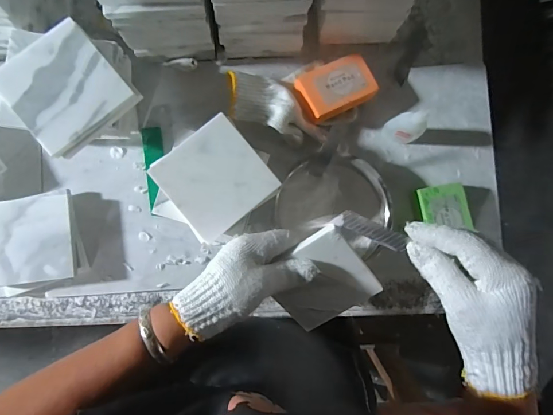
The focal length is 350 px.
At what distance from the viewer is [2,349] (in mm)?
1200

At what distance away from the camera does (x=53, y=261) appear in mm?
424

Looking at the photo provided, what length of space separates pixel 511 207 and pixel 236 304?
1570 mm

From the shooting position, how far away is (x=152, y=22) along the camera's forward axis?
1.266ft

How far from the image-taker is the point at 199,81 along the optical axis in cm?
47.9

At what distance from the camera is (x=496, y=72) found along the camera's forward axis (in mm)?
1427

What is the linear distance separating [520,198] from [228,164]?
153.1 cm

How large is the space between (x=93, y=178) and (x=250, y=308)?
0.966 ft

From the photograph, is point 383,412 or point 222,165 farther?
point 383,412

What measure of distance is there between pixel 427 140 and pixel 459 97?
74 millimetres

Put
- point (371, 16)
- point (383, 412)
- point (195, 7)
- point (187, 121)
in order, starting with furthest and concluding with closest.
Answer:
point (383, 412) → point (187, 121) → point (371, 16) → point (195, 7)

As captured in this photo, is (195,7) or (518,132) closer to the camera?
(195,7)

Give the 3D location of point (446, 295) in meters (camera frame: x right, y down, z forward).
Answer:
(0.139, 0.072, 0.287)

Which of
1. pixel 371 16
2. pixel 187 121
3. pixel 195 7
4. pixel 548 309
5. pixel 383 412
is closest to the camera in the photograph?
pixel 195 7

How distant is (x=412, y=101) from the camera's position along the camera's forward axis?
0.484 m

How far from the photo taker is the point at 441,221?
45.2cm

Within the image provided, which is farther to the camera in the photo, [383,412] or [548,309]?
[548,309]

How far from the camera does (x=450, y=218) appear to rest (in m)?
0.452

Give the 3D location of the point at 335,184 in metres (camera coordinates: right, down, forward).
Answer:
(0.076, -0.030, 0.452)

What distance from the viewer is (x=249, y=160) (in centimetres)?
36.9

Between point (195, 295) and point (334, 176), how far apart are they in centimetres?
23.1

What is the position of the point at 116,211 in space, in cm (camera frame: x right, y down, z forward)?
(-21.0, 0.5, 46.3)

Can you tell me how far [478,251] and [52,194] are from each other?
0.474 metres
